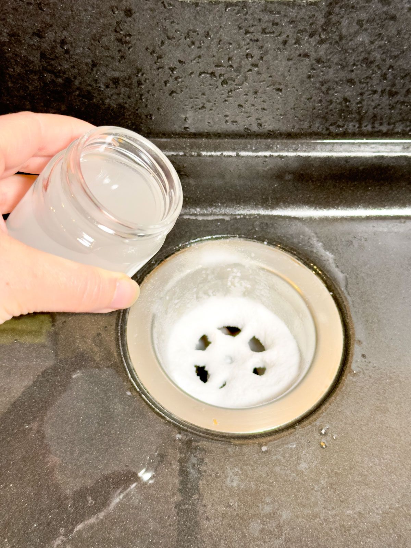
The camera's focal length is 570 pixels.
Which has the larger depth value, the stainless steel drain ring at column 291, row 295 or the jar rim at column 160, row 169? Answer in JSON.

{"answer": "stainless steel drain ring"}

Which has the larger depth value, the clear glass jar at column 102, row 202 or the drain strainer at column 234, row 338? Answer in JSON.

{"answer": "drain strainer"}

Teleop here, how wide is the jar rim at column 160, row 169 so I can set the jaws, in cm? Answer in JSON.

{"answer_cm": 5.5}

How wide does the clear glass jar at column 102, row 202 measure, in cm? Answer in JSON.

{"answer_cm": 6.3}

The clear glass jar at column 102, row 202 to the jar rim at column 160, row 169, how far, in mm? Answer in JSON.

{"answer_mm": 34}

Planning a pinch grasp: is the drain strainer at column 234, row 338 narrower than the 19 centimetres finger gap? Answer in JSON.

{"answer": true}

